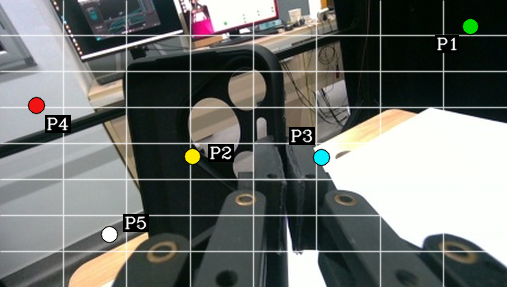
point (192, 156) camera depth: 16.2 centimetres
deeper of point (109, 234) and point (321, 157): Point (109, 234)
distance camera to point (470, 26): 110.8 centimetres
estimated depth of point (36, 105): 107.3 centimetres
